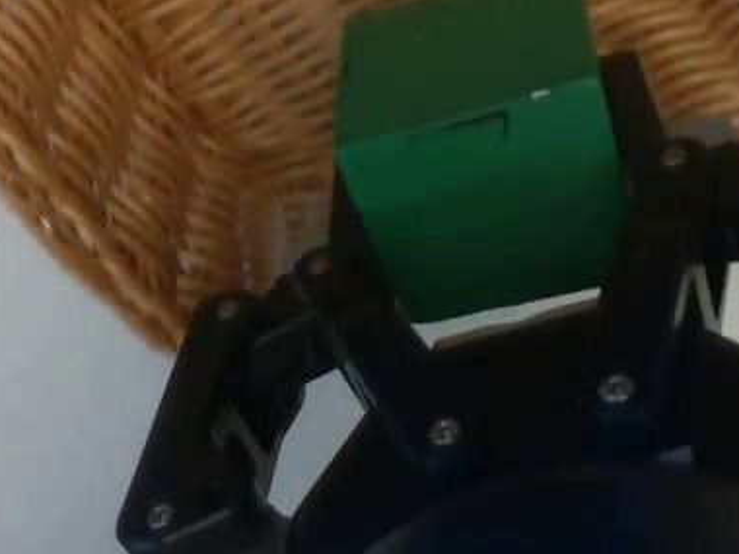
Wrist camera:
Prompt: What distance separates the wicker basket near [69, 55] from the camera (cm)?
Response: 29cm

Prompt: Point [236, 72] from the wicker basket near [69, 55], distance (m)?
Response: 0.05m

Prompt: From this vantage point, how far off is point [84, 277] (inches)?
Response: 11in

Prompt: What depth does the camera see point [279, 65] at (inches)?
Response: 12in

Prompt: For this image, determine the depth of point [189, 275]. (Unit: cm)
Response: 31cm

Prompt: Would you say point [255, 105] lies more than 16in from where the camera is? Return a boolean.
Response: false

